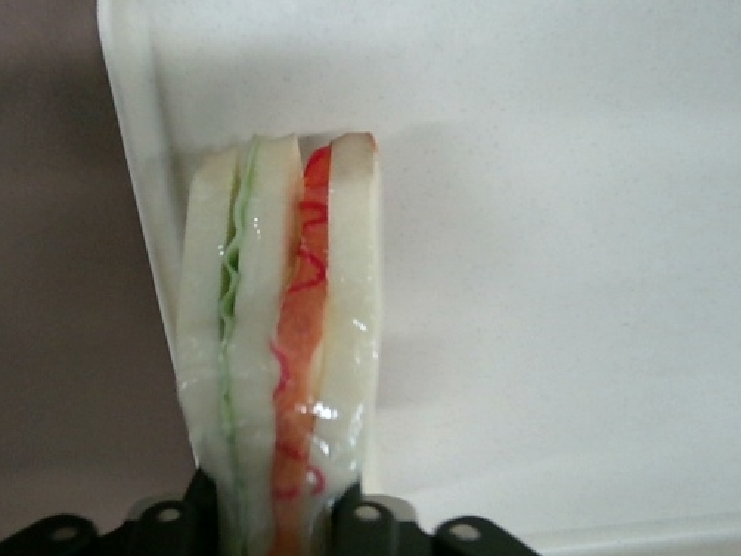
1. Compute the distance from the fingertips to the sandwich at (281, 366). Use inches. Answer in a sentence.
The distance separating the sandwich at (281, 366) from the fingertips is 2.1 inches.
